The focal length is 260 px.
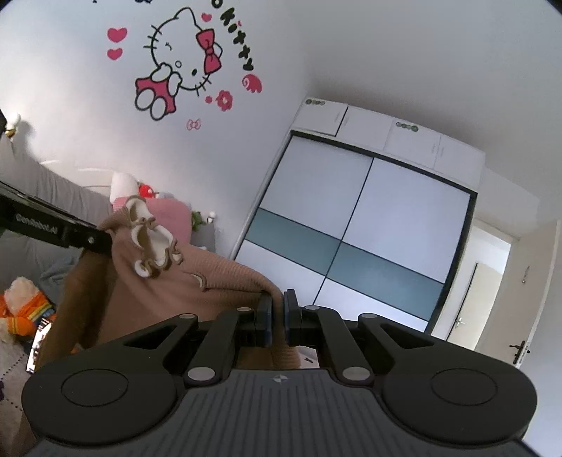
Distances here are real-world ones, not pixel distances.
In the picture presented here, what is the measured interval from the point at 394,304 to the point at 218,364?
1932mm

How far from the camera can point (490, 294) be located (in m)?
2.788

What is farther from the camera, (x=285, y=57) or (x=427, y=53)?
(x=285, y=57)

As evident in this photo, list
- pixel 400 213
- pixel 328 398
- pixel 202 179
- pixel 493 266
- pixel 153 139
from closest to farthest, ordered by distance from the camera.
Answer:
pixel 328 398 < pixel 153 139 < pixel 202 179 < pixel 400 213 < pixel 493 266

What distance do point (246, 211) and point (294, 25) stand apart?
1.633 meters

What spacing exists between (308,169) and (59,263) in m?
1.969

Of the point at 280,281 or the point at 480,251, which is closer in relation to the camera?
the point at 280,281

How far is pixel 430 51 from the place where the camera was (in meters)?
1.212

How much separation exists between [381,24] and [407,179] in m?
1.205

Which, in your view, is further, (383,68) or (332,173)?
(332,173)

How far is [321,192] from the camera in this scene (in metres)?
2.119

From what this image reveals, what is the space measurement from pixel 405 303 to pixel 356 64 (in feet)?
6.183

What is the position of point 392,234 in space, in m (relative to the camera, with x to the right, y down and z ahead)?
(0.838, -0.018, 1.850)

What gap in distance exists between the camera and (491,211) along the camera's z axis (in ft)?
6.585

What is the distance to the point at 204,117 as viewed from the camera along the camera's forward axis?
1.398 meters

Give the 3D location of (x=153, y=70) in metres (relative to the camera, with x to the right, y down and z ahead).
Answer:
(-0.611, -0.794, 0.966)

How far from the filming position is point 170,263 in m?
0.157

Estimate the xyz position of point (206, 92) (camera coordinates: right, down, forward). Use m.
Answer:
(-0.430, -0.839, 1.321)

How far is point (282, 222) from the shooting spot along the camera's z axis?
219.0 cm

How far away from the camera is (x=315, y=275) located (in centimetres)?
199.7

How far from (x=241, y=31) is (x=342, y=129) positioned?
121.1 cm

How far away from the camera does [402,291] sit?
1.739 metres

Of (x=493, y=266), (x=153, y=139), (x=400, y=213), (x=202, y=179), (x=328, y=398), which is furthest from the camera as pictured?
(x=493, y=266)
